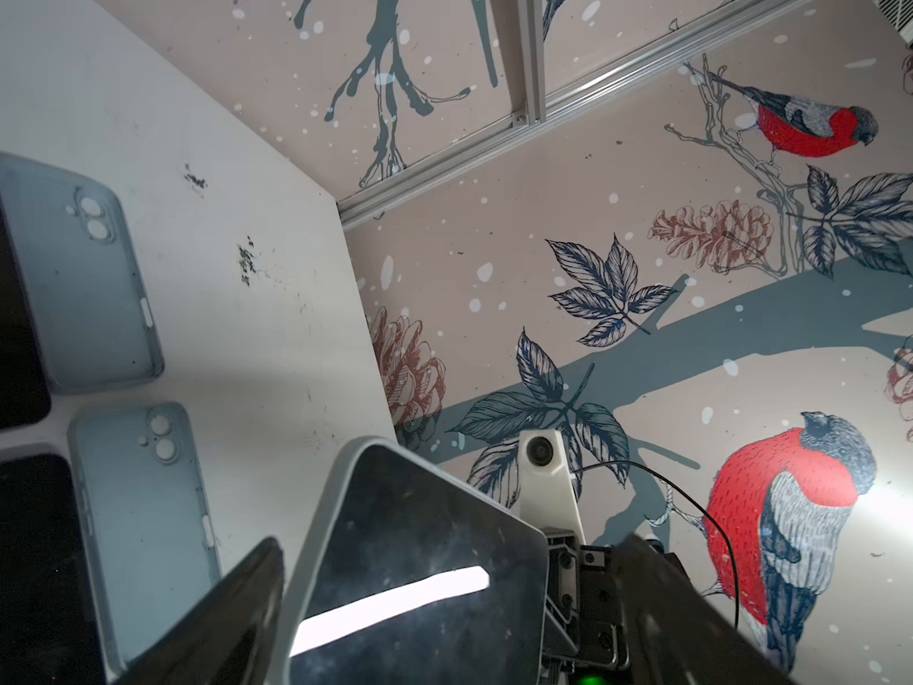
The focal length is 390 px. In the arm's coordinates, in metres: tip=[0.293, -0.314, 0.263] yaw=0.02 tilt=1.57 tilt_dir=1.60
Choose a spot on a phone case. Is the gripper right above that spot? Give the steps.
Phone case: pixel (63, 214)
Where the gripper would land: (302, 599)
Offset right in the image ≈ -0.148 m
Offset up in the image ≈ 0.218 m
Image right, in the arm's axes = (cos(yaw), sin(yaw)) = (cos(0.02), sin(0.02)) = (1.000, 0.020)
Image up, in the arm's axes = (-sin(yaw), cos(yaw)) = (-0.020, 1.000)
Move = offset right × image right + offset up × image up = -0.148 × (1.000, 0.020) + 0.218 × (-0.020, 1.000) = (-0.152, 0.215) m
Target = tip + move = (0.293, -0.314) + (-0.152, 0.215) = (0.141, -0.099) m
Distance to move = √((-0.152)² + 0.215²) = 0.263 m
Lined up (within 0.02 m)? 0.263 ≥ 0.02, so no
